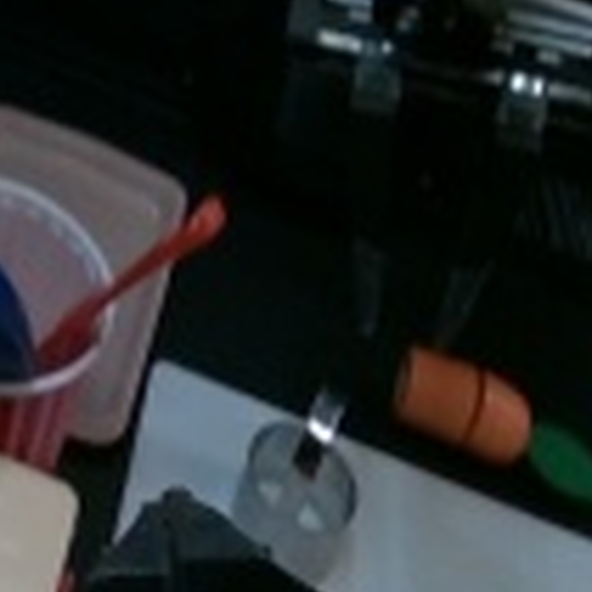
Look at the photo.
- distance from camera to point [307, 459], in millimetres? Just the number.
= 403
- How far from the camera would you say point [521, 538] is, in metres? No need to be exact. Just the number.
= 0.51
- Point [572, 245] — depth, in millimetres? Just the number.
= 746
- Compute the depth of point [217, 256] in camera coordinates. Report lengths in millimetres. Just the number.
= 578
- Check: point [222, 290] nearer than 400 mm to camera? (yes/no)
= no
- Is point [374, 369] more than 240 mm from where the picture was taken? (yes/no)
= yes
